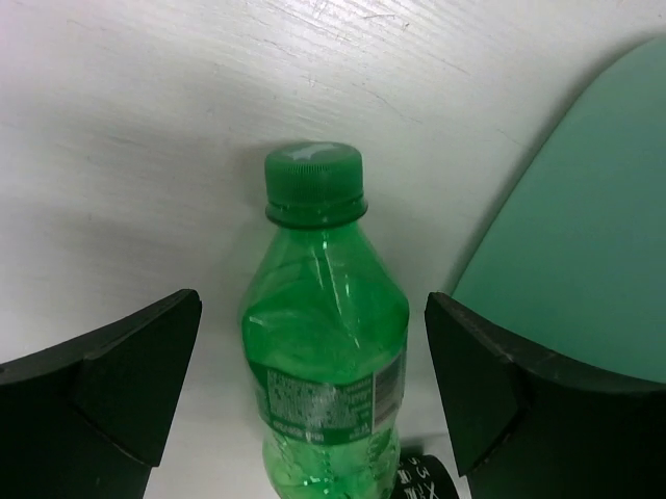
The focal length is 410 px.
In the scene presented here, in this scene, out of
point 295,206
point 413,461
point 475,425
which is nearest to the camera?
point 475,425

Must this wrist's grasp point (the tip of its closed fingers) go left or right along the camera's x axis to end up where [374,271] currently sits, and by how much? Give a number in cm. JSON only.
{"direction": "right", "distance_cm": 2.1}

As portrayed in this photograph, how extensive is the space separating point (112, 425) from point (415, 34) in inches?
5.68

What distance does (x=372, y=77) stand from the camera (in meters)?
0.14

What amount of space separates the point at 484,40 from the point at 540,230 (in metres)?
0.07

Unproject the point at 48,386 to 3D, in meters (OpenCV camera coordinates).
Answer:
(-0.048, 0.023, 0.070)

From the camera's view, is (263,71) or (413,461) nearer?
(263,71)

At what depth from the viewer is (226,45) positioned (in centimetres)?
12.8

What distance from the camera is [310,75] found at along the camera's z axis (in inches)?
5.38

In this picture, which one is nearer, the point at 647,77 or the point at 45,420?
the point at 45,420

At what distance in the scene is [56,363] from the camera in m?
0.08

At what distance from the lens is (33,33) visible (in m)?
0.12

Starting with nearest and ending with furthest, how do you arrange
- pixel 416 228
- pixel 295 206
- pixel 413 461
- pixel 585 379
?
1. pixel 585 379
2. pixel 295 206
3. pixel 416 228
4. pixel 413 461

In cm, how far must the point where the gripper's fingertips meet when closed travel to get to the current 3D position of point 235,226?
4.1

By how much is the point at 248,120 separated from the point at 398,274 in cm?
9.2

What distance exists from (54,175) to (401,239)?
0.431 feet

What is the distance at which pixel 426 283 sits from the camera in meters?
0.19

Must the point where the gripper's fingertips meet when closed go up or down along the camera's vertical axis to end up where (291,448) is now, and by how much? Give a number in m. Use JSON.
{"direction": "down", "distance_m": 0.052}

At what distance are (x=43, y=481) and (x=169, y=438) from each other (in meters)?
0.15

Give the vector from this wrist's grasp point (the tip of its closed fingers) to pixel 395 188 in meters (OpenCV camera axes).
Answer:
(0.034, -0.043, 0.013)

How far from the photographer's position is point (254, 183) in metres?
0.15

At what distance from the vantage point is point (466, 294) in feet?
0.59

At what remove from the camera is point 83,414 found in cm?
8.0

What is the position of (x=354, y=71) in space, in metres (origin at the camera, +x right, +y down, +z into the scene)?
(0.010, -0.062, 0.139)

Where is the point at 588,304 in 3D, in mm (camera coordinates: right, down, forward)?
(80, 15, 123)

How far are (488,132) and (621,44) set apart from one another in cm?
5.7
